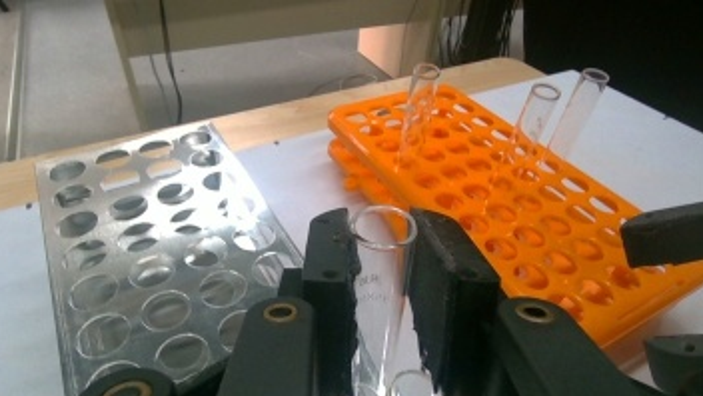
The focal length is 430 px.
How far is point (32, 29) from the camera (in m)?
2.44
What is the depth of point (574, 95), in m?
0.26
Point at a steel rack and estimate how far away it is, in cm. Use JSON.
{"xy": [126, 271], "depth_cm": 18.3}
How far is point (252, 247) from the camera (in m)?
0.20
